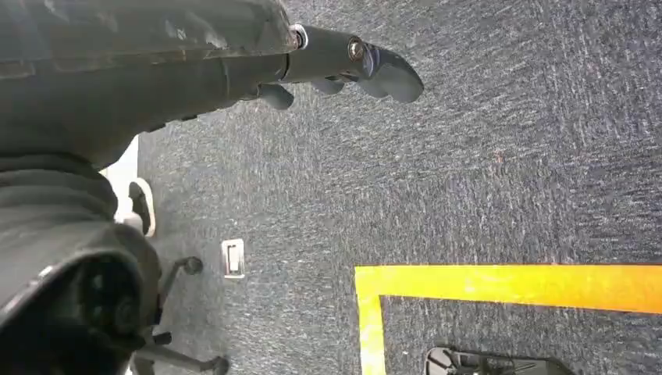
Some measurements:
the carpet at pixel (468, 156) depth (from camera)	59 centimetres
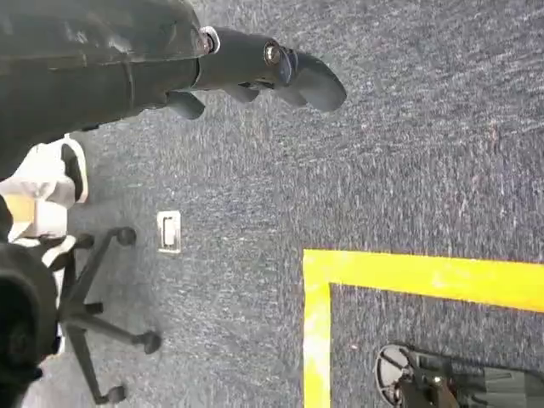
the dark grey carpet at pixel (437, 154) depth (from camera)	56 centimetres
